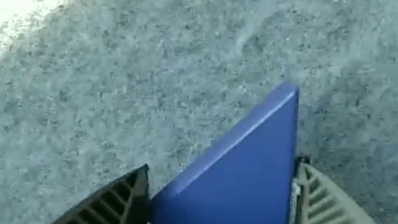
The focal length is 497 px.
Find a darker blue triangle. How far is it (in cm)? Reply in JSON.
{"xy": [239, 206], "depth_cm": 12.3}
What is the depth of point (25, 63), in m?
0.15
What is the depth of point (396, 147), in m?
0.16
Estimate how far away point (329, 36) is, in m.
0.14
